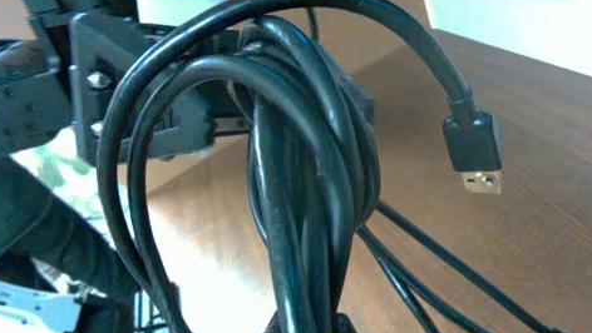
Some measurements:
estimated depth of the surface at (x=287, y=272)	0.077 metres
farthest of the surface at (x=182, y=135) and the surface at (x=215, y=332)	The surface at (x=215, y=332)
nearer item, the surface at (x=176, y=137) vs the surface at (x=321, y=214)	The surface at (x=321, y=214)
distance from camera to the surface at (x=131, y=39)	0.167 metres
Euclidean distance the surface at (x=287, y=272) to the surface at (x=128, y=331)	0.450 metres
